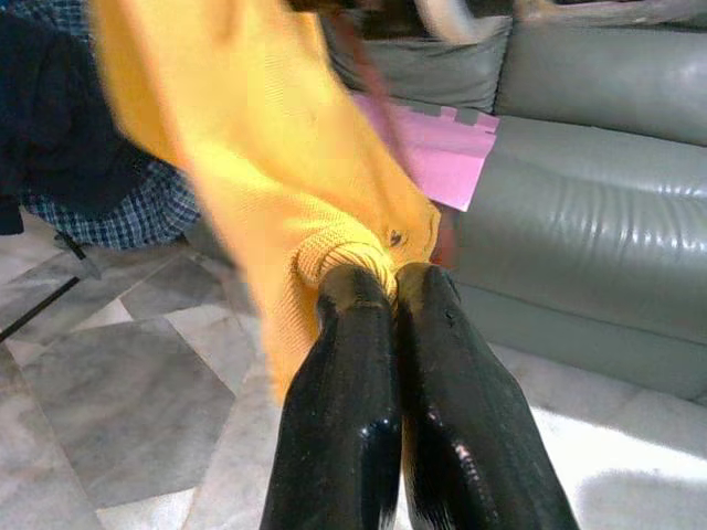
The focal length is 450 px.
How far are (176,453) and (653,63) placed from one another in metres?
1.334

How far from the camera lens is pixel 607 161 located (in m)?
0.903

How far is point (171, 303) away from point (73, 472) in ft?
1.400

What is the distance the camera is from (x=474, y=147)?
936mm

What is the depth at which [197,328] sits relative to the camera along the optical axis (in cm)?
107.8

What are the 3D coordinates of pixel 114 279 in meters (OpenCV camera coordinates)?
(-0.652, 0.042, 1.196)

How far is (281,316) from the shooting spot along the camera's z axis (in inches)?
4.07

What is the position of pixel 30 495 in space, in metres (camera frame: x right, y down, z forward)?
(-0.588, 0.417, 0.802)

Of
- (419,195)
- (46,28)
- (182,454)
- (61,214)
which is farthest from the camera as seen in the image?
(182,454)

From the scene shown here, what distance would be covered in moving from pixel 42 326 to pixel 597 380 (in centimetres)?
131.1

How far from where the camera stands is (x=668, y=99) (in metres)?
1.015

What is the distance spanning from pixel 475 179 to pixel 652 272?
34.1 centimetres

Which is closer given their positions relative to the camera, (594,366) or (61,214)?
(61,214)

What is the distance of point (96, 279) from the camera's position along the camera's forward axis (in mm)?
1195

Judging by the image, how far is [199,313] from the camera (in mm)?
1114

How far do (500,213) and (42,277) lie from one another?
1.185 m

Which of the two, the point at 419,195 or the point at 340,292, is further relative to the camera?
the point at 419,195

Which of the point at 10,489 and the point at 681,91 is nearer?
the point at 10,489

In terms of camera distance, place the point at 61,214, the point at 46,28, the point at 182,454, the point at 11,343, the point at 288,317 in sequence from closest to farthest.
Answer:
the point at 288,317
the point at 46,28
the point at 61,214
the point at 182,454
the point at 11,343

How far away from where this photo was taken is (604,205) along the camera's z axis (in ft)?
2.618

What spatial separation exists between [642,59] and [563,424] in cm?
85.4

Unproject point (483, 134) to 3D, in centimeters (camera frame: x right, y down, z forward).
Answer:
(28.4, -29.2, 99.7)

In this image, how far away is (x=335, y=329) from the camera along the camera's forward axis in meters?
0.070
